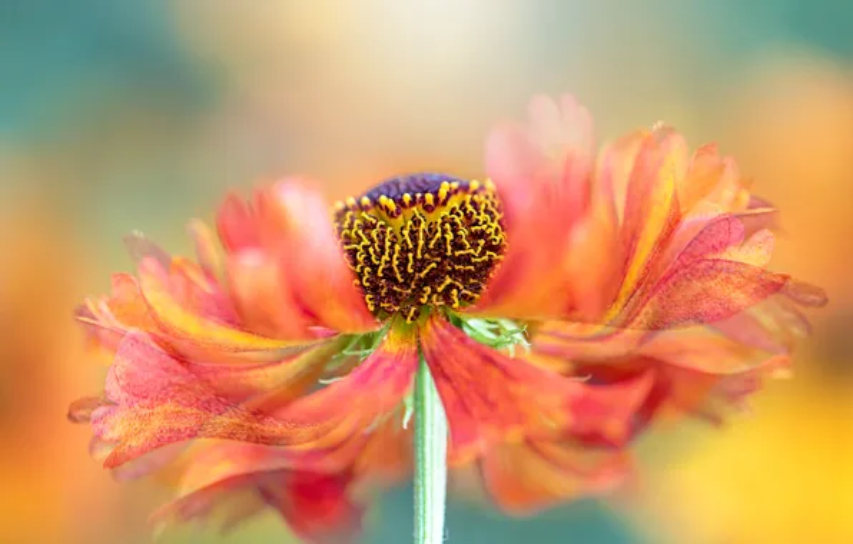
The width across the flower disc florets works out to 0.015 m.
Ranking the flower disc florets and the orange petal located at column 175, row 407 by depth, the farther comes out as the flower disc florets.
